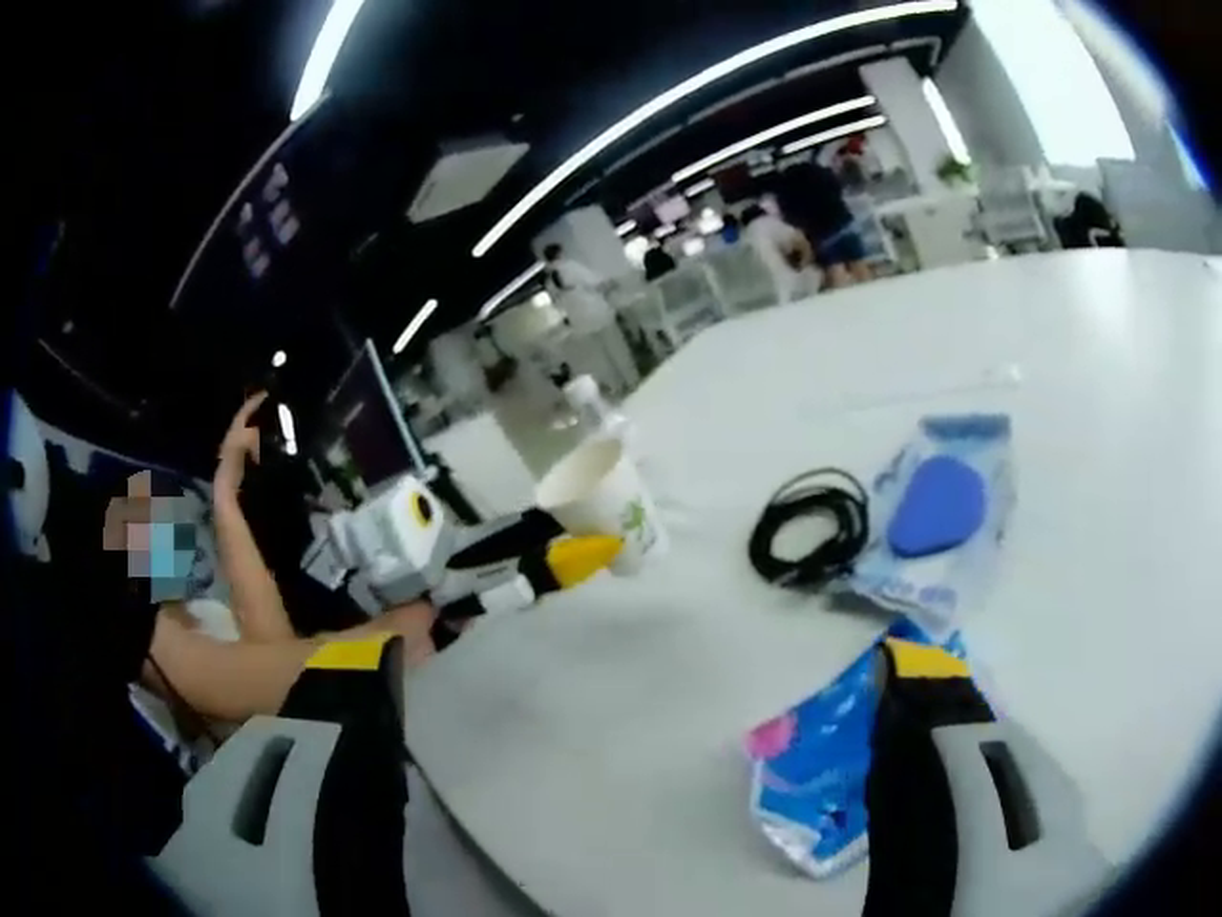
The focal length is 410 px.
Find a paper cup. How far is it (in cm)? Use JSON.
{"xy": [608, 491], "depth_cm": 24.5}
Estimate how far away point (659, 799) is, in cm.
18.5
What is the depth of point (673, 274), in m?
3.023
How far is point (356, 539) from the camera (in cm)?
21.0
